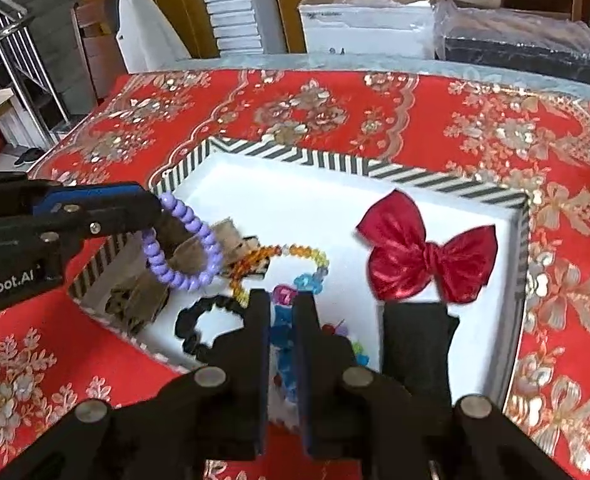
Prompt: Please estimate how far the point at <220, 34> lies from the point at <500, 303>. I need it in inches.
Response: 48.9 inches

Prompt: Please estimate how far the point at <249, 432> lies from the point at <24, 58>. I need it in inches.
Response: 102.7 inches

Prompt: Please estimate how far the point at <44, 417> lies from the point at <571, 314>. I need it in inches.
Response: 16.6 inches

Prompt: please estimate depth for the point at <236, 253>
I need it in inches.
Response: 12.0 inches

Prompt: Estimate depth: the point at <249, 432>. I need it in inches.
Response: 2.9 inches

Prompt: Which has the larger depth value, the point at <500, 303> or the point at <220, 34>?
Response: The point at <220, 34>

Prompt: If you measured from the camera, how much farther would the point at <24, 58> be than the point at <44, 417>? I need it in inches.
Response: 58.8 inches

